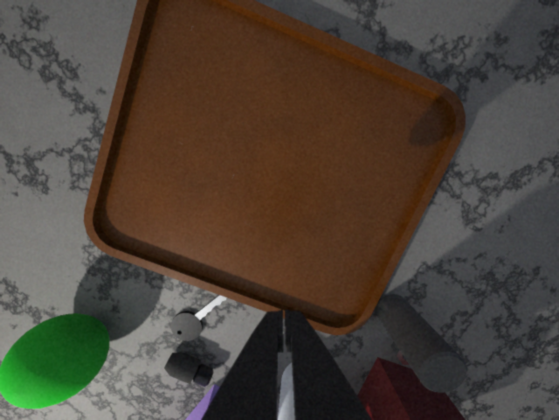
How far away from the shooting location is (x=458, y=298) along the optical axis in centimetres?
18.6

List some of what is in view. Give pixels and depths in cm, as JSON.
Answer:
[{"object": "key", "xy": [192, 321], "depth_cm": 18.6}, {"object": "ball", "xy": [53, 360], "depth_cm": 14.2}, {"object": "cylinder", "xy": [421, 345], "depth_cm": 13.4}, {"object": "tray", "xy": [266, 159], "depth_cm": 16.4}, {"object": "plug", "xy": [189, 369], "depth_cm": 18.1}]

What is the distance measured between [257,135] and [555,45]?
0.212m

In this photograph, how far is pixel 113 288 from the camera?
18.5 centimetres

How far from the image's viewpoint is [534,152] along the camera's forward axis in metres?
0.166

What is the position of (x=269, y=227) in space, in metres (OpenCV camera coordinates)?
(-0.008, 0.014, 0.173)

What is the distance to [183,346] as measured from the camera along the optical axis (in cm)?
19.4

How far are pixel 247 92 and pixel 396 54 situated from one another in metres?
0.105

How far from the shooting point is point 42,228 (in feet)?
0.579

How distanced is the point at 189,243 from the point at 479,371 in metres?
0.273

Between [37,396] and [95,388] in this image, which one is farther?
[95,388]

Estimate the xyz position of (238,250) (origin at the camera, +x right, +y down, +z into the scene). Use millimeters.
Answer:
(-32, 32, 176)

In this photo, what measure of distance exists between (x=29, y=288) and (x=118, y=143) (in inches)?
5.73

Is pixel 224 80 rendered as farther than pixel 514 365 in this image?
No

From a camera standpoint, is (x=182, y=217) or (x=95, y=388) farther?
(x=95, y=388)

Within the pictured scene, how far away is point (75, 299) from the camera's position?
187 mm

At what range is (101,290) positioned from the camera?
0.185 m

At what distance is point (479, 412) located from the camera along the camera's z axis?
8.08 inches
